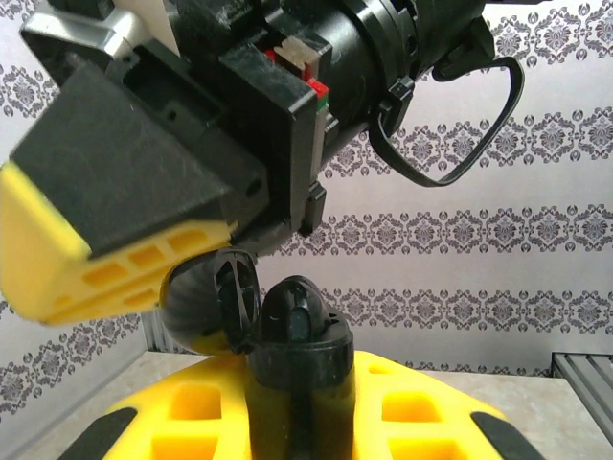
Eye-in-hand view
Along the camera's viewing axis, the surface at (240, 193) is 9.5 cm out.
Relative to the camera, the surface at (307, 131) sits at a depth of 9.1 cm.
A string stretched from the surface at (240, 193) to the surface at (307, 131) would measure 2.3 cm.
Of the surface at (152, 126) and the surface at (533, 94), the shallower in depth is the surface at (152, 126).
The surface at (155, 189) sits 8.9 cm from the camera.
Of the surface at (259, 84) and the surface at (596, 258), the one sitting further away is the surface at (596, 258).
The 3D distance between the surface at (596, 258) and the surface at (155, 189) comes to 66.1 cm.
